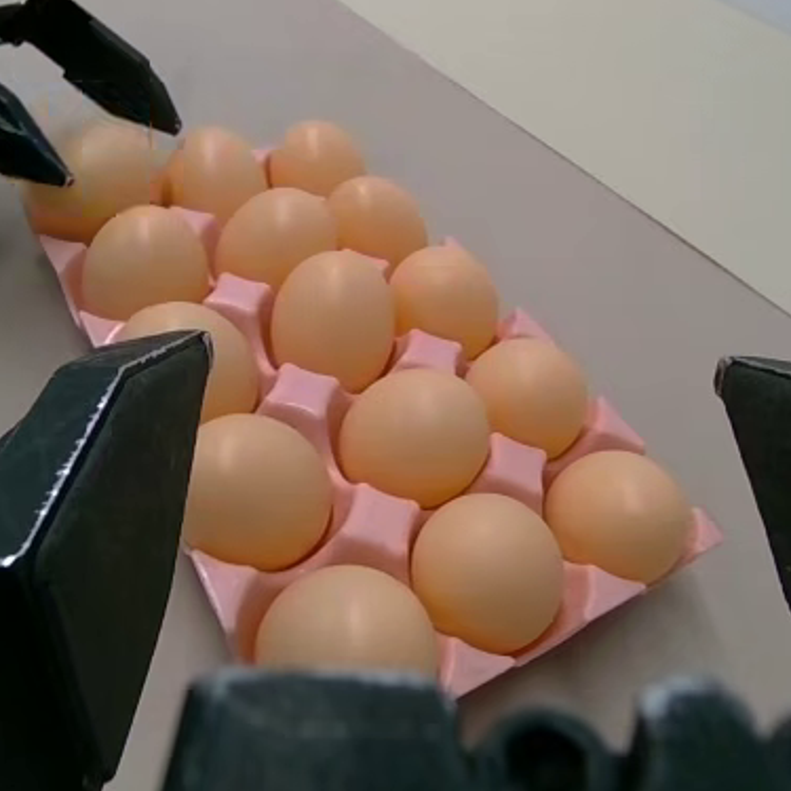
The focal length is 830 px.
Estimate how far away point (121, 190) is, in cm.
29.5
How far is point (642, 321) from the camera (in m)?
0.356
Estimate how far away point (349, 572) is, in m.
0.197
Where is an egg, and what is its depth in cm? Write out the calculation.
Pixel: (488, 572)
Endpoints: (416, 539), (559, 601)
Size in pixels = sqrt((559 - 416)^2 + (601 - 539)^2) = 156 px
True size: about 3.9 cm
Distance = focal length * true size / size in pixels = 830 * 3.9 / 156 = 20.8 cm
